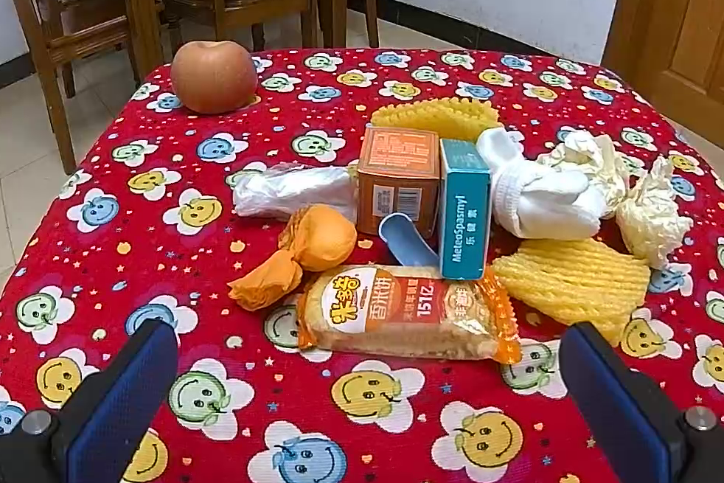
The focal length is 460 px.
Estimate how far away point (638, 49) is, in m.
1.565
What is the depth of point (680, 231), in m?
0.217
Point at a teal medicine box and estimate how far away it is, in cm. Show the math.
Location: (465, 186)
Edges: (439, 209), (489, 209)
Apparent size = 489 - 439 = 50 px
True size: about 2.1 cm
Distance from the camera = focal length * true size / apparent size = 460 * 2.1 / 50 = 19.3 cm
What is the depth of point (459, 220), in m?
0.188
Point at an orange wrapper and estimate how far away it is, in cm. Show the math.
Location: (318, 239)
Edges: (251, 310), (340, 214)
Apparent size = sqrt((340 - 251)^2 + (310 - 214)^2) = 131 px
True size: about 6.2 cm
Distance from the camera = focal length * true size / apparent size = 460 * 6.2 / 131 = 21.8 cm
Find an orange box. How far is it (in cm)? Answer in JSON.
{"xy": [399, 159], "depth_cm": 24.6}
